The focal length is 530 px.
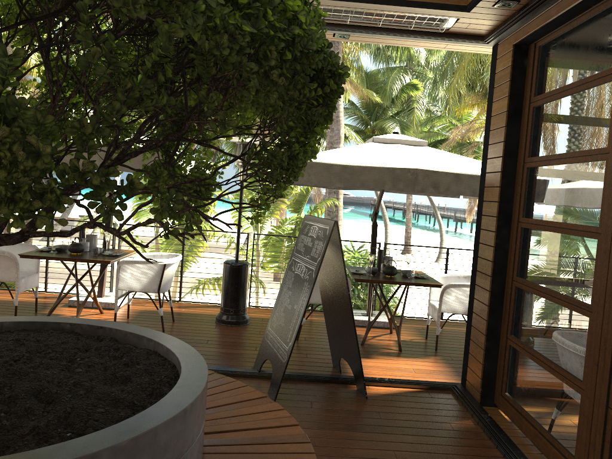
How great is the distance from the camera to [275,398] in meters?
3.96

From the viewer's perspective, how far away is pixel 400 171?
4712 mm

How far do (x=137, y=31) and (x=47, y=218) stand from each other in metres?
1.71

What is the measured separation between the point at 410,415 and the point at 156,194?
130 inches

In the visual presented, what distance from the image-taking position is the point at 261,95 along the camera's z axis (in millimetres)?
1248

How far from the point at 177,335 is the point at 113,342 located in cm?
305

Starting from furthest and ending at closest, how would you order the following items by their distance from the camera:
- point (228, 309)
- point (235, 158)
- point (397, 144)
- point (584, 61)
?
point (228, 309) → point (397, 144) → point (584, 61) → point (235, 158)

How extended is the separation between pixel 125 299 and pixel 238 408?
14.9 ft

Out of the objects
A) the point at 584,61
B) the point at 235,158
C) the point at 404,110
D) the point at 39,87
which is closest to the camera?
the point at 235,158

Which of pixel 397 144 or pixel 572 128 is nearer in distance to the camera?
pixel 572 128

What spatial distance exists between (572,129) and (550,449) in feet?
6.63

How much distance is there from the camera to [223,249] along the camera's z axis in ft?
99.5

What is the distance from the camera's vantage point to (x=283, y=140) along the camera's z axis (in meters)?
1.46

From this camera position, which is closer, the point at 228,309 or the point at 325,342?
the point at 325,342

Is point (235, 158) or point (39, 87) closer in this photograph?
point (235, 158)

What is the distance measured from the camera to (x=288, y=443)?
2.26 metres

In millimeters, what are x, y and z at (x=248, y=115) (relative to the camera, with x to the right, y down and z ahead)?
(-245, -443, 2251)

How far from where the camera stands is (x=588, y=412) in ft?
9.63

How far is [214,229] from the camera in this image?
1061 cm

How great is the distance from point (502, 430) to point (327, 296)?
169 cm

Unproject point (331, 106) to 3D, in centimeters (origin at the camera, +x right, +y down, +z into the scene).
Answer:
(7, -32, 149)

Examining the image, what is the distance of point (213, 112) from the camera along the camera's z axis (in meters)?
2.50

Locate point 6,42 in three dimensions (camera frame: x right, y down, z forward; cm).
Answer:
(-137, -81, 242)
